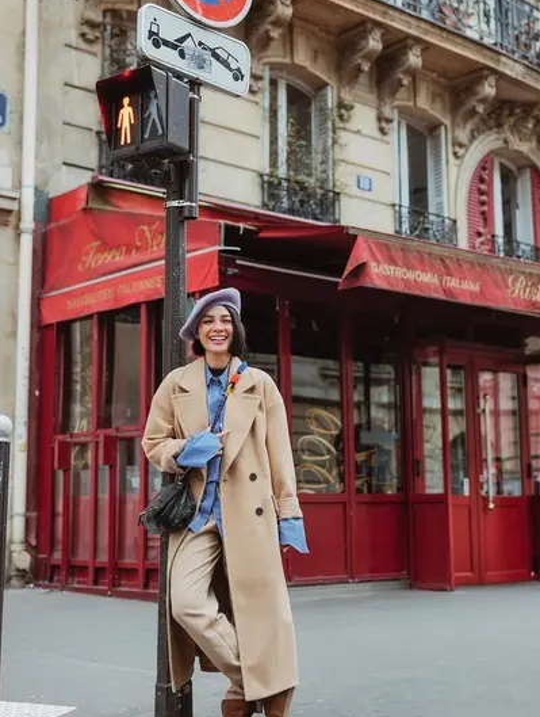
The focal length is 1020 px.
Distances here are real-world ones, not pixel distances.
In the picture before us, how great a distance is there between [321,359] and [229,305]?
541 cm

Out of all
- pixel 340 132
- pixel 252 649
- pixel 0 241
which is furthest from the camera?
pixel 340 132

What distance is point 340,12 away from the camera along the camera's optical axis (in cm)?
1191

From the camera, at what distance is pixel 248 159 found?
37.0 feet

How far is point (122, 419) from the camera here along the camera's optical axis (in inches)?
359

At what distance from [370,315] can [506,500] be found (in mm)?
2493

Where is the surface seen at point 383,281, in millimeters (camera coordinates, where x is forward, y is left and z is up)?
(7809, -871, 591)

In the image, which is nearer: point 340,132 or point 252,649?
point 252,649

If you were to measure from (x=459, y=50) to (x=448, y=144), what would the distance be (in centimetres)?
125

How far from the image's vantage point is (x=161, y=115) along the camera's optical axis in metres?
4.19

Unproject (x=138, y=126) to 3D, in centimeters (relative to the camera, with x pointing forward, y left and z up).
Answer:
(426, 55, 96)

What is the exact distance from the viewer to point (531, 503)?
10.8 metres

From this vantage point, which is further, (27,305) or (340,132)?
(340,132)

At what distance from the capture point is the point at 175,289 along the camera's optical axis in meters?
4.38

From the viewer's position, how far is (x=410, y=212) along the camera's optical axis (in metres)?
12.9

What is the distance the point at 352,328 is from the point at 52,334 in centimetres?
285

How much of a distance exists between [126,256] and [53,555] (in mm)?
2919

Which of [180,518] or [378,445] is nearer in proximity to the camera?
[180,518]

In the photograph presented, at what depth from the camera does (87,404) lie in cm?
947

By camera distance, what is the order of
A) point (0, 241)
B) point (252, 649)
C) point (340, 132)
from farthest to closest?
point (340, 132) > point (0, 241) > point (252, 649)

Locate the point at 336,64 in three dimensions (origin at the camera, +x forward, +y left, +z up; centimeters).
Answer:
(1245, -81, 358)

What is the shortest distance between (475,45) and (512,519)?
20.2ft

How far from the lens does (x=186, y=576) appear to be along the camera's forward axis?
3862mm
